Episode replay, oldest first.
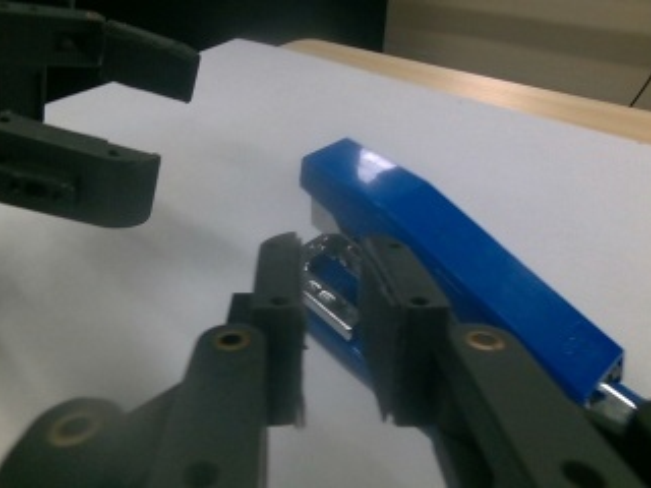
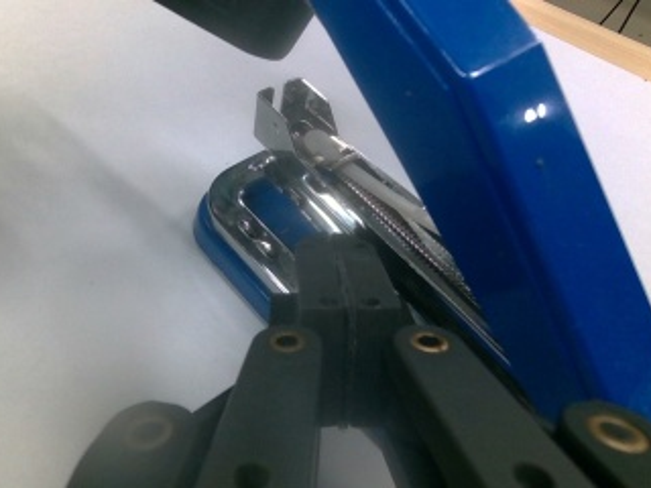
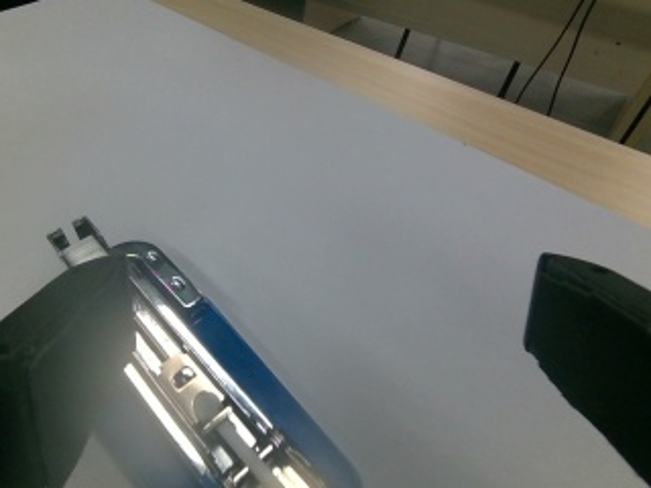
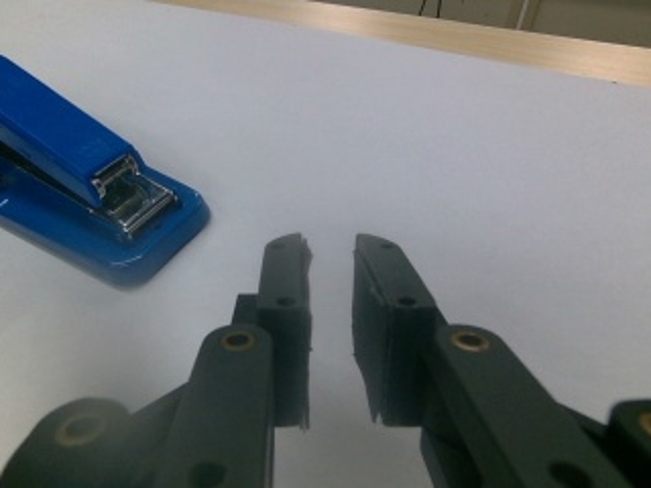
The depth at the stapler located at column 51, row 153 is 15 centimeters.
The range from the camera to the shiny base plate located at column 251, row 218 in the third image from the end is 12 centimeters.
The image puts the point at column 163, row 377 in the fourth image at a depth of 13 centimeters.
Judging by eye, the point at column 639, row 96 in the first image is 116 centimeters from the camera.
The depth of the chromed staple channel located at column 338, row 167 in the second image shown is 11 centimeters.
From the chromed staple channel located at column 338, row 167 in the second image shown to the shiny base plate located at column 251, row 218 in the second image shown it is 3 centimeters.
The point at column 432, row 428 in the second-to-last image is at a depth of 15 centimeters.
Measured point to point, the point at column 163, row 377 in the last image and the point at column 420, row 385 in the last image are 9 centimeters apart.
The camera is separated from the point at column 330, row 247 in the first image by 17 centimeters.
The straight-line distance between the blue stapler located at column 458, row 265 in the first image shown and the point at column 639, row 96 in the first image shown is 132 centimeters.
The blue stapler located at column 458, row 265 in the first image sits 13 centimeters from the camera.
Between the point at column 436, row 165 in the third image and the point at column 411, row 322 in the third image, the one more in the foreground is the point at column 411, row 322 in the third image.
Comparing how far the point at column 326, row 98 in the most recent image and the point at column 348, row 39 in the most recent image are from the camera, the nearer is the point at column 326, row 98 in the most recent image.
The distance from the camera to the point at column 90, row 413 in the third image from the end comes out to 10 centimeters.
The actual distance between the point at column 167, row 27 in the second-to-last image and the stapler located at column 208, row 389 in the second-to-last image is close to 33 centimeters.
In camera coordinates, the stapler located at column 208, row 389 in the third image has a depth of 12 centimeters.
